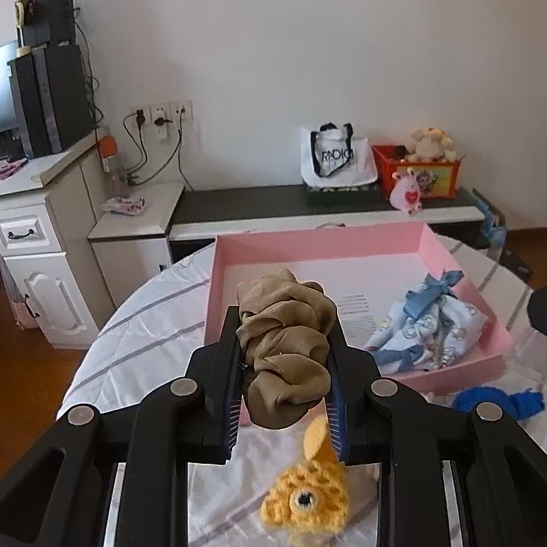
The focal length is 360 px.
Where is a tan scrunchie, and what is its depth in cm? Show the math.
Location: (288, 316)
Endpoints: (241, 348), (328, 348)
Size in pixels = 328 - 241 = 87 px
Real size ≈ 2.6 cm
Depth = focal length × real size / size in pixels = 360 × 2.6 / 87 = 10.8 cm
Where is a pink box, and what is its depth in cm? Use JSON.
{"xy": [367, 268], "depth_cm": 46.1}
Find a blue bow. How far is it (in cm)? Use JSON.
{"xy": [417, 301], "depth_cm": 32.1}
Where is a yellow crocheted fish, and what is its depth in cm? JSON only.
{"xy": [307, 499], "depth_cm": 19.1}
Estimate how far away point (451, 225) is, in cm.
134.7
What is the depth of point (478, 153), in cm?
155.5
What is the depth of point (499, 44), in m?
1.273
